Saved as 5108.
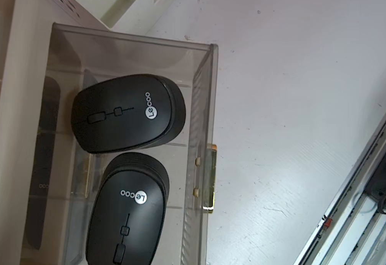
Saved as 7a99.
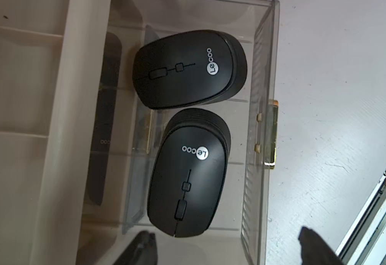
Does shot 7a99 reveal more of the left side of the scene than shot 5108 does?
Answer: Yes.
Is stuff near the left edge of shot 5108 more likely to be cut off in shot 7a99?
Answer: No.
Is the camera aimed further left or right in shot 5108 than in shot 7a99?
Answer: Right.
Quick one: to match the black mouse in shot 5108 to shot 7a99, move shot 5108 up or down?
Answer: Up.
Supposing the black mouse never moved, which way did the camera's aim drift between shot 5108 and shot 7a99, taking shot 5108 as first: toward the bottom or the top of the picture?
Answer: The bottom.
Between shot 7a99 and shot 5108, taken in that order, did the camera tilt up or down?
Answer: Up.
